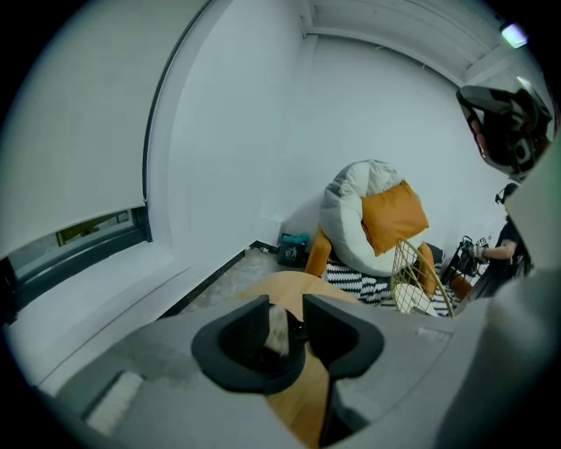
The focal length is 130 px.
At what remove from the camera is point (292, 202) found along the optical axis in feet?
4.37

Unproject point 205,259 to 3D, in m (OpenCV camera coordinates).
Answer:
(-0.488, 0.211, 0.761)

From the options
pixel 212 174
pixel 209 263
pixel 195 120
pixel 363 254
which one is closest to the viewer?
pixel 195 120

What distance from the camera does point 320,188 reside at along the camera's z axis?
1.24m

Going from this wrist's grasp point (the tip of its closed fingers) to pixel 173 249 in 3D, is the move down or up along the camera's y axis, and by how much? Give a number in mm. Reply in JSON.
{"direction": "down", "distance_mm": 59}

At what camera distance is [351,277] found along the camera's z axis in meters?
0.73

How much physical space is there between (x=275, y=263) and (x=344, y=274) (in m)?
0.75

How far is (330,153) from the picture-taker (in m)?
1.12

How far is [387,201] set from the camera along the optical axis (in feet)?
2.40

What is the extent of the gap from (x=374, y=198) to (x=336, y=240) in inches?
16.05

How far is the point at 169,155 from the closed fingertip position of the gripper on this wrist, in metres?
0.60

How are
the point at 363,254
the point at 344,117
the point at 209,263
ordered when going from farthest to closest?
the point at 344,117 → the point at 209,263 → the point at 363,254

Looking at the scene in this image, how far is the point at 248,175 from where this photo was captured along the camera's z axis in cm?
93.8

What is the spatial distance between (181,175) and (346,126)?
54.09 inches

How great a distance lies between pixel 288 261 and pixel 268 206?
61.5 cm

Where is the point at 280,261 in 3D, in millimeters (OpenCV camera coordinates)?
(-24, 367, 1328)

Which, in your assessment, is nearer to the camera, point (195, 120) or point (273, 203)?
point (195, 120)

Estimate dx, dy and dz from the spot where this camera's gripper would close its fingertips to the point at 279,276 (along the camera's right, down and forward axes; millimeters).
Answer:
(-21, 152, 407)

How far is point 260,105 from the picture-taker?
732 millimetres

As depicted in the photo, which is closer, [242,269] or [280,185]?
[242,269]

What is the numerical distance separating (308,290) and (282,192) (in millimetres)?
1041

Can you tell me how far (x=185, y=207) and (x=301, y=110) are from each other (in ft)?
4.35

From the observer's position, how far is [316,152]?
1.14 metres

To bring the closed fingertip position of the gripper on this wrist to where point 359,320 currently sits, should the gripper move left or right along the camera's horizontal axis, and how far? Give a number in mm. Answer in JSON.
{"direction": "right", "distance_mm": 33}

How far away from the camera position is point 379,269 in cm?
69.9

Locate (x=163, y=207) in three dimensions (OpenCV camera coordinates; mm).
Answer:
(-501, -79, 446)

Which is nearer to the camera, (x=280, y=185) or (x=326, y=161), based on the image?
(x=326, y=161)
